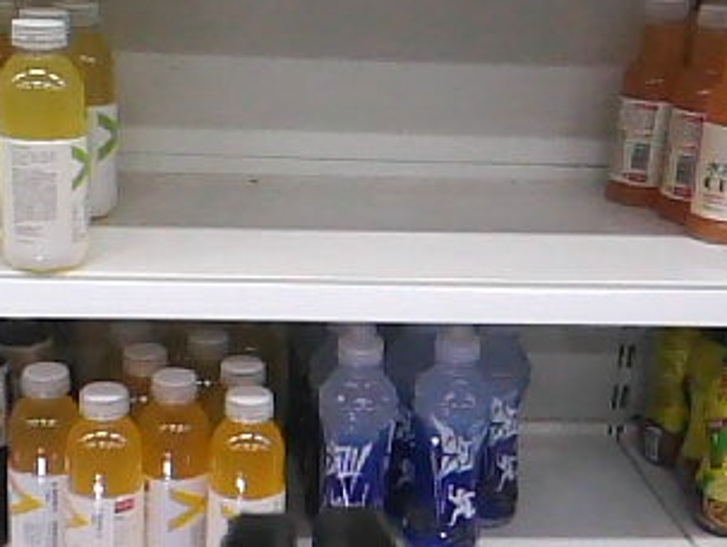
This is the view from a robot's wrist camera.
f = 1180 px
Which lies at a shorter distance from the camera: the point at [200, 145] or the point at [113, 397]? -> Of the point at [113, 397] and the point at [200, 145], the one nearer the lens is the point at [113, 397].
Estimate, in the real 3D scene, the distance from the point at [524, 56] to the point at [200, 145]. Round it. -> In the real scene, the point at [524, 56] and the point at [200, 145] are separated by 34 centimeters, point to point.
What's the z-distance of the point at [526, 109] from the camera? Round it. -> The point at [526, 109] sits 125 centimeters from the camera.
